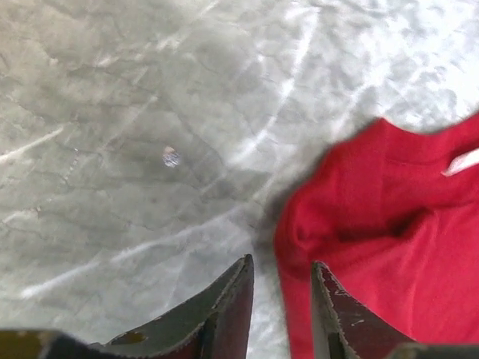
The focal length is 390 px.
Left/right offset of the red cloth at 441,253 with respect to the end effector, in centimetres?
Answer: Looks like 9.8 cm right.
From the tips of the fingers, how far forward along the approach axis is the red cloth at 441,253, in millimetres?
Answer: About 63 mm along the axis.
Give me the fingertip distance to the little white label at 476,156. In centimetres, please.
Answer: I estimate 13.6 cm.
